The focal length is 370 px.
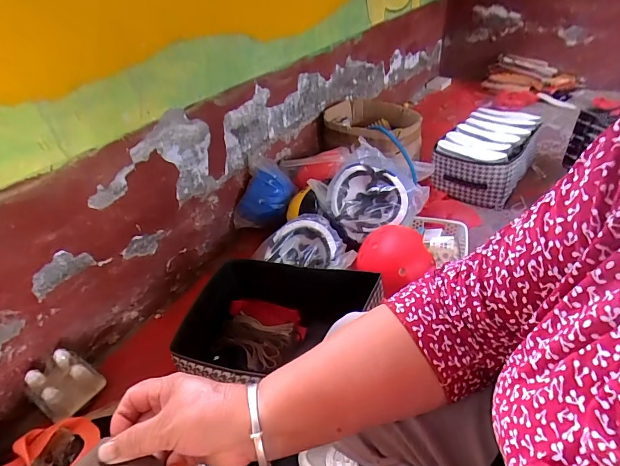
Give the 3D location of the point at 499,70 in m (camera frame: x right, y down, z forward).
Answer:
(1.185, -1.013, 2.325)

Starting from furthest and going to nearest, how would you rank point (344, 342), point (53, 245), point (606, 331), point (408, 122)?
point (408, 122) → point (53, 245) → point (344, 342) → point (606, 331)

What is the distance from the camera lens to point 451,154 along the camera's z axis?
1.321 metres

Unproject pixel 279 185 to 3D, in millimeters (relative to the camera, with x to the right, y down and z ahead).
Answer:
(-102, -157, 1239)

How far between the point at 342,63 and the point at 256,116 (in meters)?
0.543

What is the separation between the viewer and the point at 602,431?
0.601 ft

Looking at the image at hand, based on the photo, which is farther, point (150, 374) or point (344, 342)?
point (150, 374)

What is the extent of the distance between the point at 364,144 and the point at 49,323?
92.9 centimetres

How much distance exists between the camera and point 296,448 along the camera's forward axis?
29.1cm

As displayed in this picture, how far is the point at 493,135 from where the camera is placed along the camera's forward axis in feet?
4.495

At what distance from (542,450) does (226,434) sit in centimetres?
20.6

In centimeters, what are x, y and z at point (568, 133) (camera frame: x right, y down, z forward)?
(125.7, -48.4, 180.7)

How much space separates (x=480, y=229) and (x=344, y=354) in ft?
3.752

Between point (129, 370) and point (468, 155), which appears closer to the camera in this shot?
point (129, 370)

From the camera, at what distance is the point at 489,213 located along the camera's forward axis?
52.31 inches

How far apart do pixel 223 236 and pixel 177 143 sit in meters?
0.350

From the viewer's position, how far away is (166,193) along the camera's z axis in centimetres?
103.0

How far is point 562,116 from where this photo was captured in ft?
6.276

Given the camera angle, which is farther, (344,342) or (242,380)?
(242,380)

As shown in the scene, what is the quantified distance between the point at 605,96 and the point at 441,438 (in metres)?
2.412

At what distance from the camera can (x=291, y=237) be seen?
108.7cm

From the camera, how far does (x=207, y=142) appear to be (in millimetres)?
1139

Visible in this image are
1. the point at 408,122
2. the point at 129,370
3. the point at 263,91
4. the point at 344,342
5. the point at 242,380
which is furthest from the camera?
the point at 408,122
